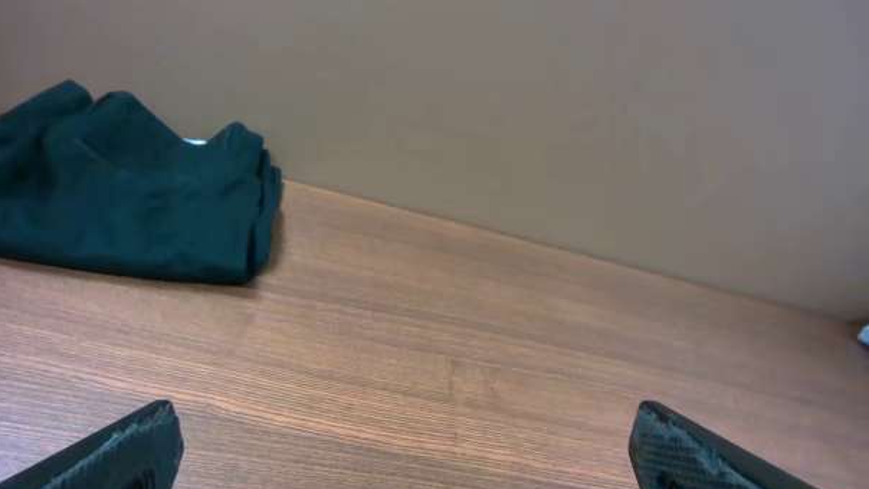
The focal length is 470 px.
- Ignoring left-right and up-down, how far ahead of the fingers along the approach axis is the dark fabric at 87,193? No need to be exact. Reply in plain English.
- 33cm in the pointing direction.
- What is the lateral distance, with direction, from the gripper tips to the dark fabric at 87,193? No need to be exact. Reply in plain English.
- Looks like 29cm to the left.
